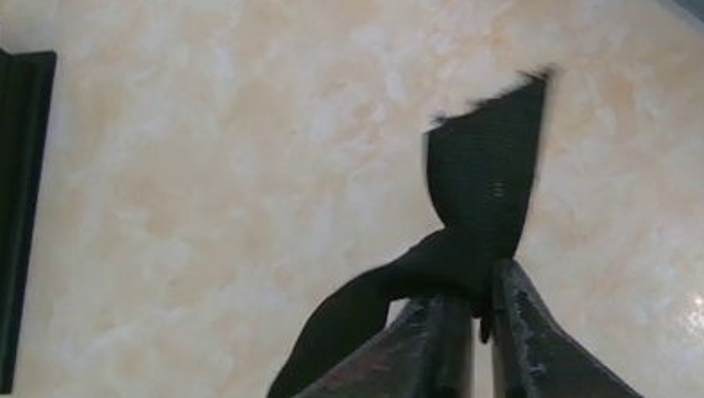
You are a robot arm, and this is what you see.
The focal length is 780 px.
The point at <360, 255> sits 32.5 cm from the camera.
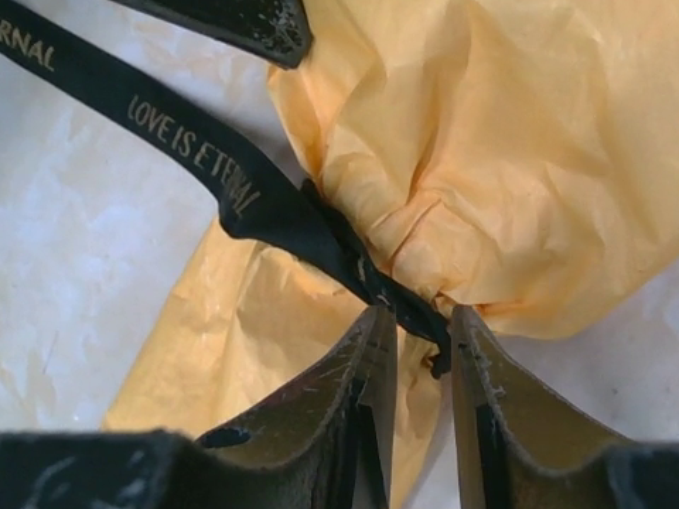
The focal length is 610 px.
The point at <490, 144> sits 14.6 cm from the camera.
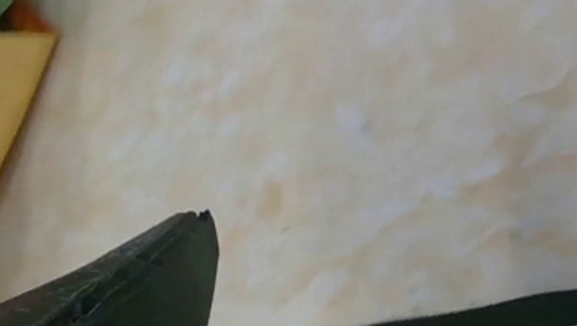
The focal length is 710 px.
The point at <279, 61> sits 35.0 cm from the camera.
